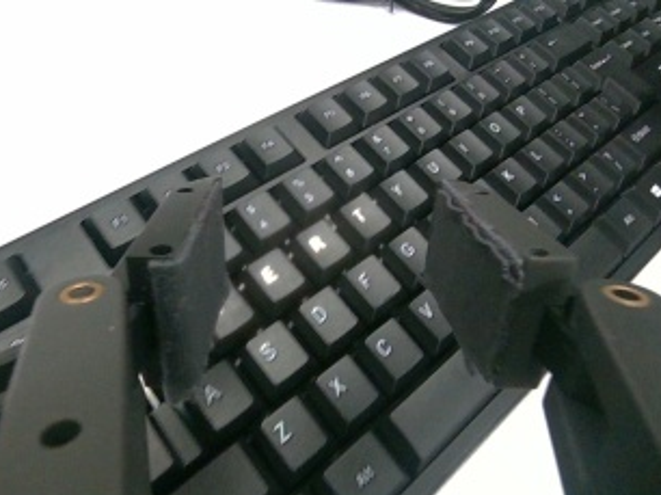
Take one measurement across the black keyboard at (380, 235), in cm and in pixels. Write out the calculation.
Actual span ≈ 13.2 cm
Edges: (313, 95), (479, 440)
Span in the image = √((479 - 313)² + (440 - 95)²) = 383 px
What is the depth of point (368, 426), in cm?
12.9
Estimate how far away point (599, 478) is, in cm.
6.2
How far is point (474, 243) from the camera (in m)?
0.090
